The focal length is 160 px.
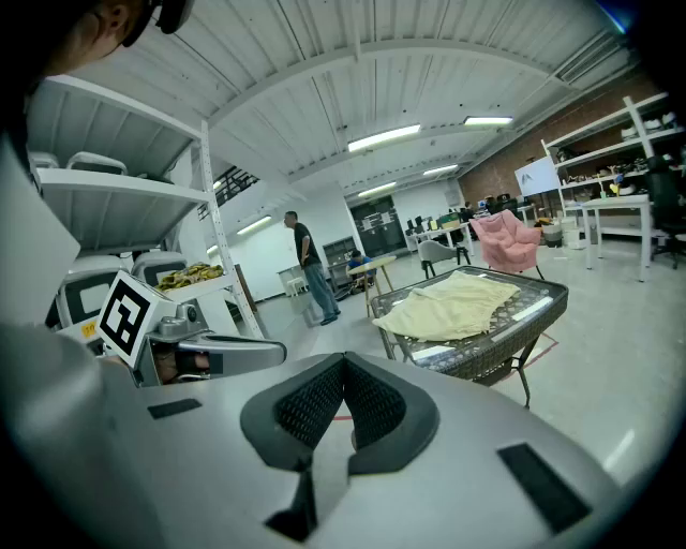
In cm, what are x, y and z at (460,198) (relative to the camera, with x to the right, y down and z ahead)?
(412.8, -270.2, 474.5)

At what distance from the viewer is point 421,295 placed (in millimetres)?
664

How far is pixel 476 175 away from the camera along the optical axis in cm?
422.5

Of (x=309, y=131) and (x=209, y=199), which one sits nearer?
(x=209, y=199)

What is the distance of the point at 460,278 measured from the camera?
67.0 centimetres

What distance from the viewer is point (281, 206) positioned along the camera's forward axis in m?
4.36

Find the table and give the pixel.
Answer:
[536, 318]

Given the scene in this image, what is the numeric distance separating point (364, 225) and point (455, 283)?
4809mm

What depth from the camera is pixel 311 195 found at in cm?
425.1

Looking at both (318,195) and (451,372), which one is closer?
(451,372)

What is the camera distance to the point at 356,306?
2743 millimetres

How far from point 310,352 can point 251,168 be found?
2791 mm

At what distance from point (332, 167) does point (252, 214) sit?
2.60 metres

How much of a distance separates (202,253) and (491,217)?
3103 mm

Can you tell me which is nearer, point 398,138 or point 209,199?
point 209,199

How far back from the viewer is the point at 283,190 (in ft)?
10.95

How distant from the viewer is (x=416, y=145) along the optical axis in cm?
310.8

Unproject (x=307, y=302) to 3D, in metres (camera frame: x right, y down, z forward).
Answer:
(-0.703, 0.534, 3.064)
